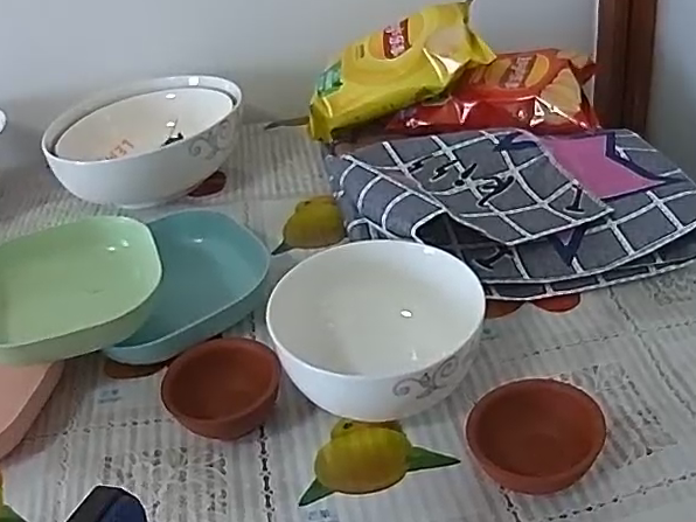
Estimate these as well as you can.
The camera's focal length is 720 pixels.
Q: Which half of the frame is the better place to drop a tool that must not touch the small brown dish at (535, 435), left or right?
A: left
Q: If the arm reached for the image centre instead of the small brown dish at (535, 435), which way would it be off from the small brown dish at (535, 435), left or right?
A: left
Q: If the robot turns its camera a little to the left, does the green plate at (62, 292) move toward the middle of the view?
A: yes
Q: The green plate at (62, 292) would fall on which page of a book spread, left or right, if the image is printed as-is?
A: left
